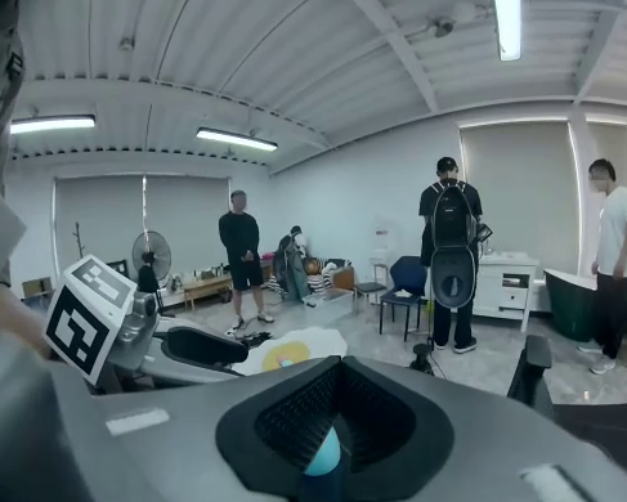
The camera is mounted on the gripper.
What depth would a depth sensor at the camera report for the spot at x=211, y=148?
about 3.32 m
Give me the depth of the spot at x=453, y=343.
about 1.43 m
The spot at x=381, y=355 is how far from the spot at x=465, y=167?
about 2.47 m
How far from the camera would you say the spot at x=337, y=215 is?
about 3.37 m
